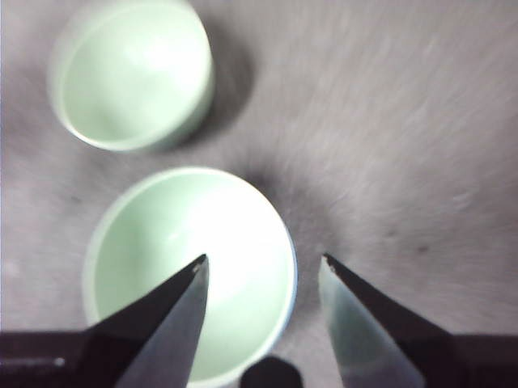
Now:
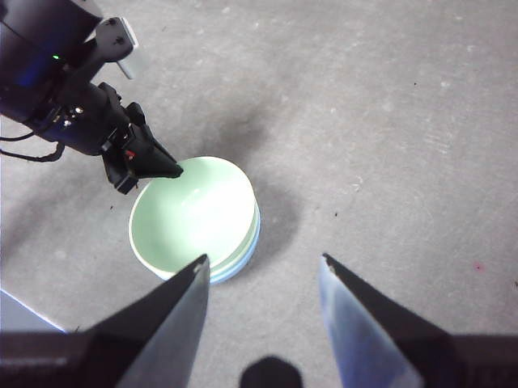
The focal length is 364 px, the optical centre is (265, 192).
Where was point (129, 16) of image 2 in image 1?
out of view
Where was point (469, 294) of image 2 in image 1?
out of view
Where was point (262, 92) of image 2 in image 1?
[305, 12]
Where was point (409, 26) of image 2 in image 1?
out of view
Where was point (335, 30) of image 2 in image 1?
out of view
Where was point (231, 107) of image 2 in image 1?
[255, 37]
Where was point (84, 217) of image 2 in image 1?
[39, 213]
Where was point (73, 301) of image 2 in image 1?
hidden
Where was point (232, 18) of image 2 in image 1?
out of view
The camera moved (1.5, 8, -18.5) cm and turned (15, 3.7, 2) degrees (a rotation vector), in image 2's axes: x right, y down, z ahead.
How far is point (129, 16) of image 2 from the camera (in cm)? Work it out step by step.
Same point in image 1: out of view, so can't triangulate
Depth ≈ 72.7 cm
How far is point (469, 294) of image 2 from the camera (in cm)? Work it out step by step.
Same point in image 1: out of view, so can't triangulate
Depth ≈ 37.7 cm
